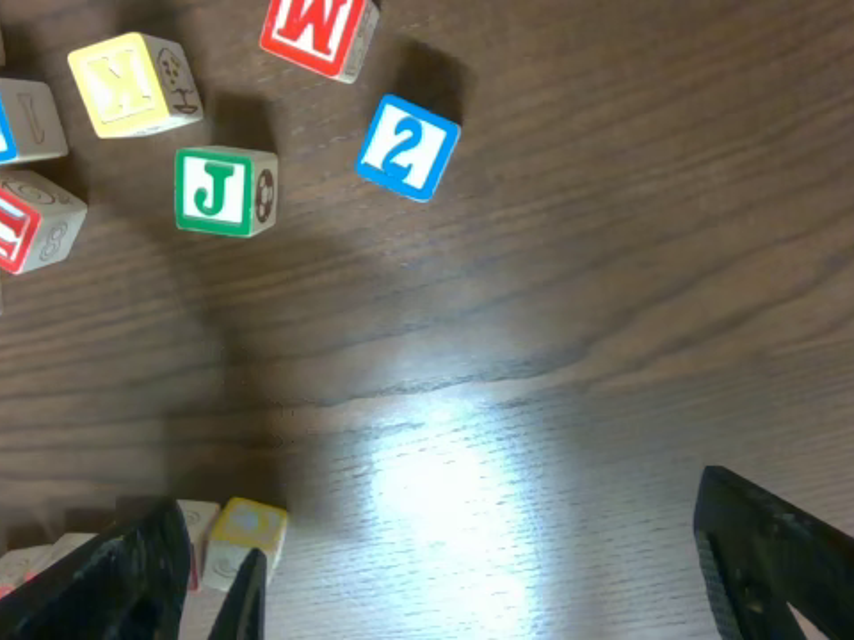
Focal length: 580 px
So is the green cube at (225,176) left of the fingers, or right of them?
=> Left.
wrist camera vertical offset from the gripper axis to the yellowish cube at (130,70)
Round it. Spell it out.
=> Seven centimetres up.
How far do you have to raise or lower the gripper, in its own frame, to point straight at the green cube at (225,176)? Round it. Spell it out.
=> Three centimetres up.
